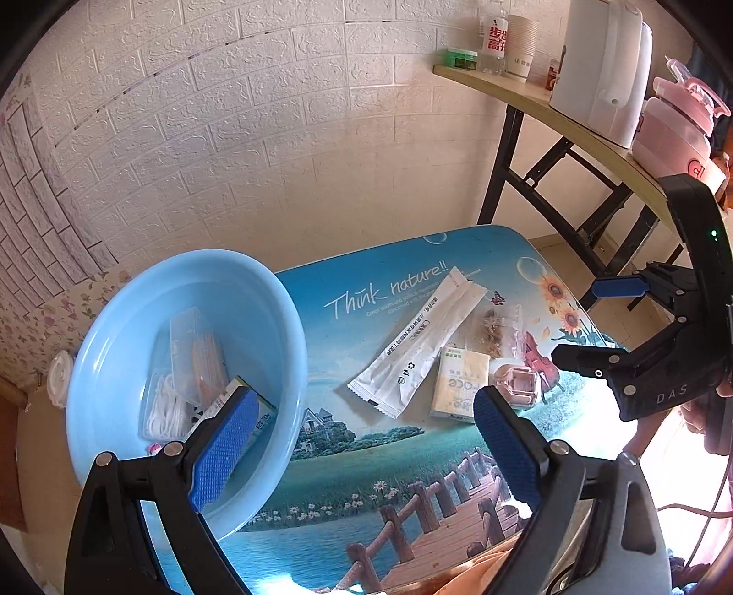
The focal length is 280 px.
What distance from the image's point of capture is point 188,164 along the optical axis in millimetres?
453

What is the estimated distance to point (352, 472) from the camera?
20.6cm

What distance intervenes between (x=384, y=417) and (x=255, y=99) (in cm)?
57.8

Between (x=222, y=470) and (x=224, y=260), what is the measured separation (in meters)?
0.193

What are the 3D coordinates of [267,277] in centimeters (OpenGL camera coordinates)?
(-7.4, 2.5, -20.3)

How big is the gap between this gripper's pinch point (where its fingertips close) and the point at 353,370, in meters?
0.133

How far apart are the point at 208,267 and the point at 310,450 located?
18.8 centimetres

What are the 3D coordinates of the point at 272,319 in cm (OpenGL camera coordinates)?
(-6.9, -0.7, -20.0)

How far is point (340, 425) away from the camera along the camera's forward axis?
23.0cm

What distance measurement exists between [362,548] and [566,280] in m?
1.286

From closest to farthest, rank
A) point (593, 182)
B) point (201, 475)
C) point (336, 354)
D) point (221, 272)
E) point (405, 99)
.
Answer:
point (201, 475), point (221, 272), point (336, 354), point (405, 99), point (593, 182)

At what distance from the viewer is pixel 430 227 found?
2.760 feet

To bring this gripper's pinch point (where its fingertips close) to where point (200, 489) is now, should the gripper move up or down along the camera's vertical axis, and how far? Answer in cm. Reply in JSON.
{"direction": "down", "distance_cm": 1.8}

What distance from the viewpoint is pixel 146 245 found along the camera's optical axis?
55.3 centimetres

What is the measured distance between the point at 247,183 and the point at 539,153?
86.1cm

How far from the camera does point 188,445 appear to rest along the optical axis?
0.069 metres

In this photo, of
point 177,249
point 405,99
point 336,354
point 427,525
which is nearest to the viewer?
point 427,525

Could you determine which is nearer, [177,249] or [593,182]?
[177,249]

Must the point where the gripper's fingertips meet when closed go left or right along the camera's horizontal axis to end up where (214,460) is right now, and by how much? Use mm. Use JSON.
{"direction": "left", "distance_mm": 48}

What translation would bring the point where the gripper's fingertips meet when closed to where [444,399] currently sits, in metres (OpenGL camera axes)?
(0.065, -0.039, -0.088)

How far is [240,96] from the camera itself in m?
0.385

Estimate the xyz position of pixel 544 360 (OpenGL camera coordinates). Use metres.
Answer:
(0.191, -0.054, -0.256)

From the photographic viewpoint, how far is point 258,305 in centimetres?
22.1

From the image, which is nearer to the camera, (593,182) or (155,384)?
(155,384)

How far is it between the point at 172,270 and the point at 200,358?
0.324 ft

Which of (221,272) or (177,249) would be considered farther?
(177,249)

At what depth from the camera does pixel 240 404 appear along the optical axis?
96 millimetres
